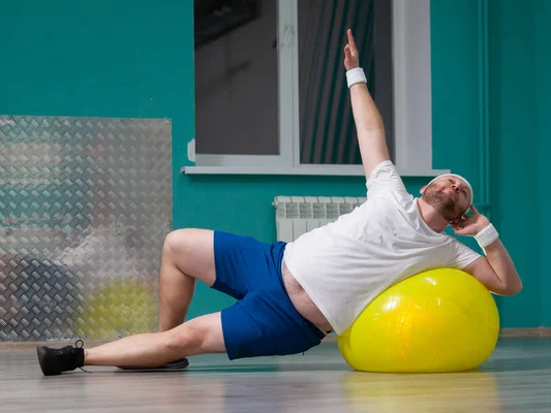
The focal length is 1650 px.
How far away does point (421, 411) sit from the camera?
3951mm

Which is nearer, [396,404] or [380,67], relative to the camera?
[396,404]

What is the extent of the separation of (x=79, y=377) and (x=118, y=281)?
4018 millimetres

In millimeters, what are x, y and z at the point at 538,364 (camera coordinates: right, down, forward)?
(1049, 634, 6572)

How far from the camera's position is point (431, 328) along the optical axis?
564 cm

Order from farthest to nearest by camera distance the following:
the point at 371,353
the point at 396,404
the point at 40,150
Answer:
the point at 40,150 → the point at 371,353 → the point at 396,404

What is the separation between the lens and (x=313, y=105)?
11.0 m

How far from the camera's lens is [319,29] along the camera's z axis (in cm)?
1101

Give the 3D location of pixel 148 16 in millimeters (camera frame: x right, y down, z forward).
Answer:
(-762, -1142, 9852)

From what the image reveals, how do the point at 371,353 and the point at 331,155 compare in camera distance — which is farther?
the point at 331,155

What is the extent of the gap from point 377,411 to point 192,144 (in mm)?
6077

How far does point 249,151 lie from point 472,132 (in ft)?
4.89

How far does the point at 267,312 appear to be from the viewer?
584 cm

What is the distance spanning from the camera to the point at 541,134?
10986 mm

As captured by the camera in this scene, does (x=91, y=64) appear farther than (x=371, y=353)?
Yes

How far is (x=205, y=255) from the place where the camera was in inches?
240

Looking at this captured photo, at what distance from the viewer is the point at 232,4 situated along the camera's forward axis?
10.7m

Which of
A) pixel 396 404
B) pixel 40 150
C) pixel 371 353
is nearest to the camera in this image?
pixel 396 404

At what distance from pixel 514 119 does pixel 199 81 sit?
2143mm

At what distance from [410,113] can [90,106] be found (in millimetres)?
2319

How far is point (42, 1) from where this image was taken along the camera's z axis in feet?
31.5

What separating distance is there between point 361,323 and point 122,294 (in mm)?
4025

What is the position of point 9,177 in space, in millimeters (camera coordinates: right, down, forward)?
(-1531, -170, 9479)
